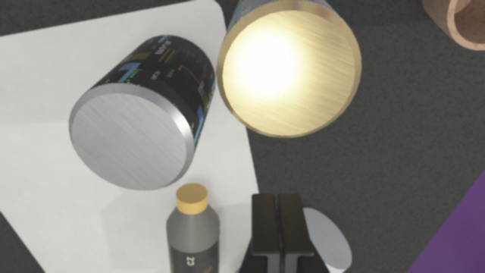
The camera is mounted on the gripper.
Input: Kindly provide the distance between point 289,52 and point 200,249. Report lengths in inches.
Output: 8.9
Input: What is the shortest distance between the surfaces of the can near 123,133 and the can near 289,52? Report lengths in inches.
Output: 0.9
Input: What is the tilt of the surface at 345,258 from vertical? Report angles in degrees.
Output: 0
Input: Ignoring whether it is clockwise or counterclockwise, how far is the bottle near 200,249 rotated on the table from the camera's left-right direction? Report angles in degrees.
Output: 87
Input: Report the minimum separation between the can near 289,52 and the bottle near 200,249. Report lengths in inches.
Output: 4.8
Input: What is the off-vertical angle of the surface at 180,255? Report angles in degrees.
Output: 72
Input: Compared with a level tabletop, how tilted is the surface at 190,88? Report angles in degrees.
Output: 90
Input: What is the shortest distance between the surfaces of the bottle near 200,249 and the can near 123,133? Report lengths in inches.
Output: 2.7
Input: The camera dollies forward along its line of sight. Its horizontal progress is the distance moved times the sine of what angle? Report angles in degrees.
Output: 31
